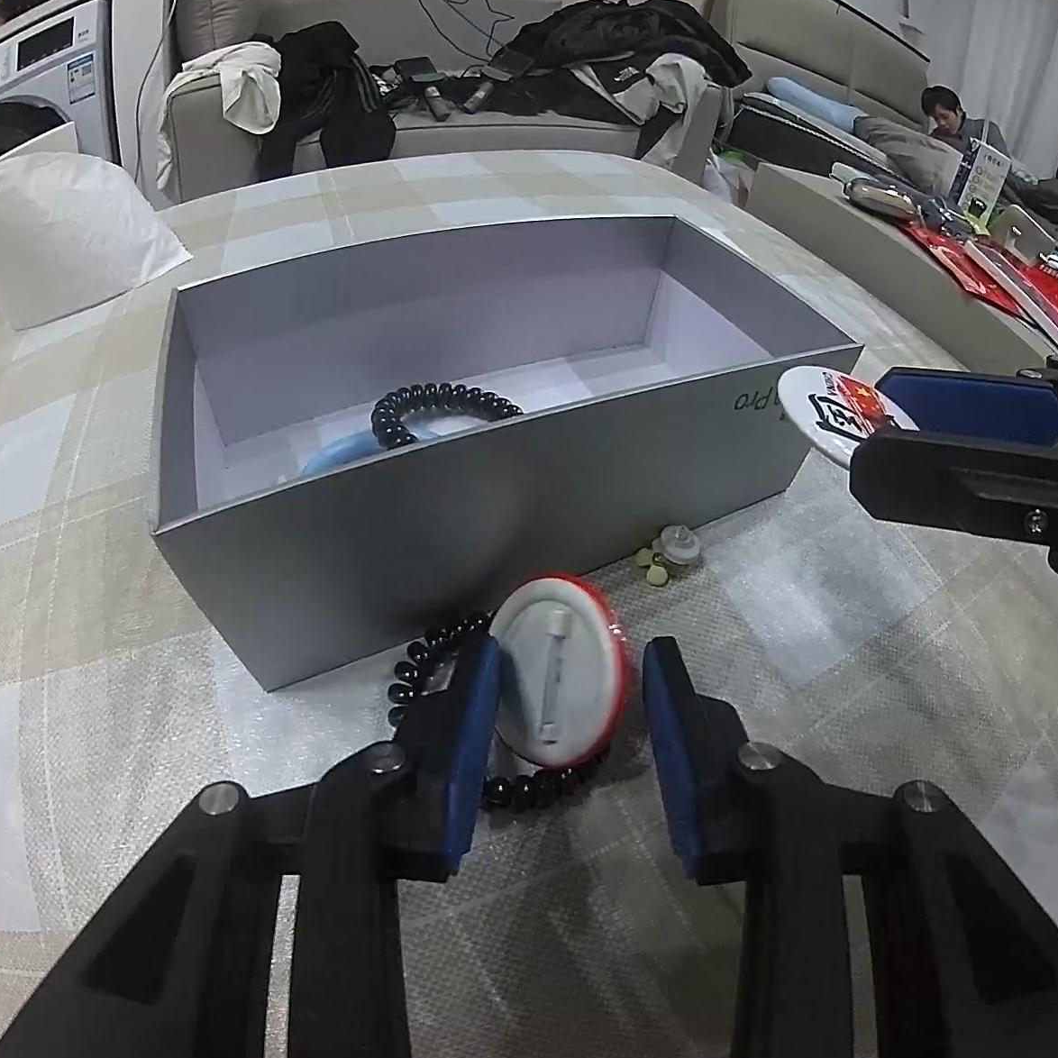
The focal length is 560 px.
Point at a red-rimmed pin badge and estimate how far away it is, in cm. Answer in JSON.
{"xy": [563, 679], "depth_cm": 11.6}
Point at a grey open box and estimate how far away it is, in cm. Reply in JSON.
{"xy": [478, 499], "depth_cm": 10.6}
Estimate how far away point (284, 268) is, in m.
0.133
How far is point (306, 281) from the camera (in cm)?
14.0
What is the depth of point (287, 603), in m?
0.098
